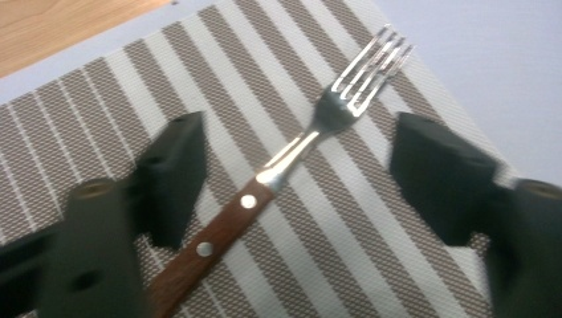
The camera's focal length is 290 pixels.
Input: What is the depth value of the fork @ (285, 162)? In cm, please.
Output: 14.0 cm
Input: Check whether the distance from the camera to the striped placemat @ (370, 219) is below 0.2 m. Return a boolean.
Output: true
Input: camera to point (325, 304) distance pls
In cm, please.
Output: 12.6 cm
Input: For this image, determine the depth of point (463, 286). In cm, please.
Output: 13.3 cm
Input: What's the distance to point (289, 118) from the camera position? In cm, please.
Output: 14.8 cm
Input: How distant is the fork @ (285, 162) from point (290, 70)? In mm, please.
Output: 52 mm
